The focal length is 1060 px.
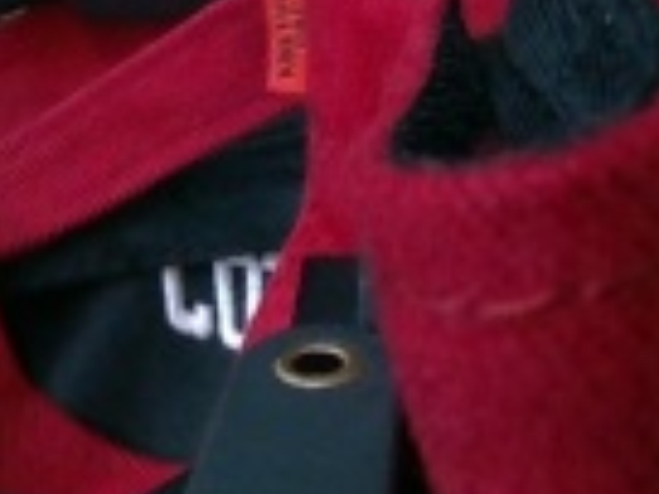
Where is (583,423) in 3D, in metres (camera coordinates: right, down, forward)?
(0.013, 0.009, 0.054)

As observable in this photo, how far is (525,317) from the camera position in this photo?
0.171 ft

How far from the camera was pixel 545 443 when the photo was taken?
0.06 meters

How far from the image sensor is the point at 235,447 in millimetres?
70

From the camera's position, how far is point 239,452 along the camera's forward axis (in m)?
0.07

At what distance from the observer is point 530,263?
2.00 inches

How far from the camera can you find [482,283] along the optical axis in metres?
0.05

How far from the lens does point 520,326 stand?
0.05 meters

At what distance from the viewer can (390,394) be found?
7.5 cm

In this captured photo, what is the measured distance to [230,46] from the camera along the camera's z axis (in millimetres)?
171
